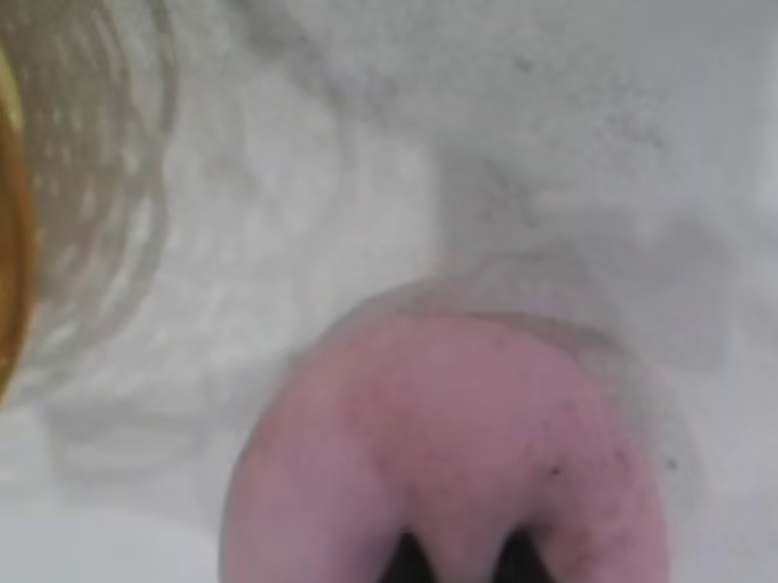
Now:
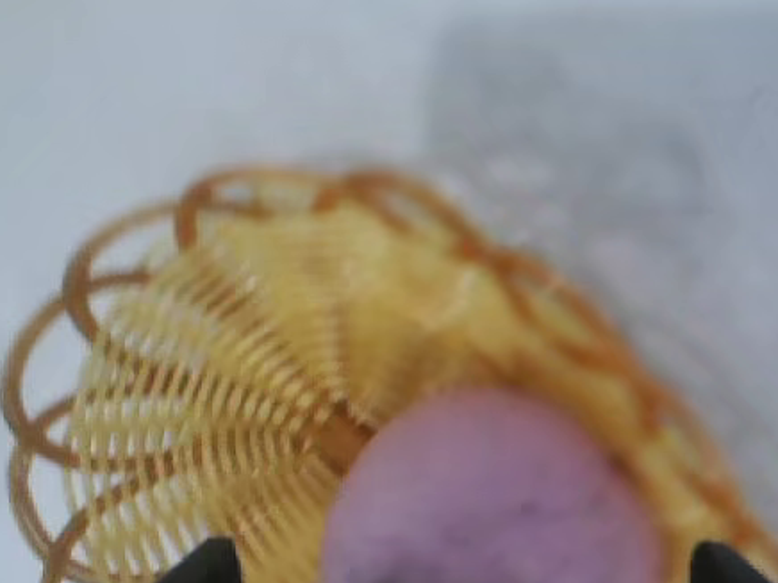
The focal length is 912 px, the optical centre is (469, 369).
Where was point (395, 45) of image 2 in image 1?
out of view
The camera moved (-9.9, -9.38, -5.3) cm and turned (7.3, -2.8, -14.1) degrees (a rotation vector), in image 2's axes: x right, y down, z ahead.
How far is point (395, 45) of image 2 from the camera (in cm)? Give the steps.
Match in image 1: out of view, so can't triangulate
Estimated depth ≈ 18.6 cm
